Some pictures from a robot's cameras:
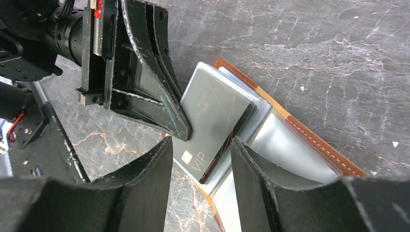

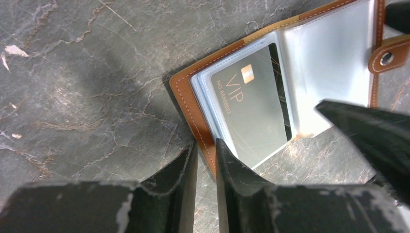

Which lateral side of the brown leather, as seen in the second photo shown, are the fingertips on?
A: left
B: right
A
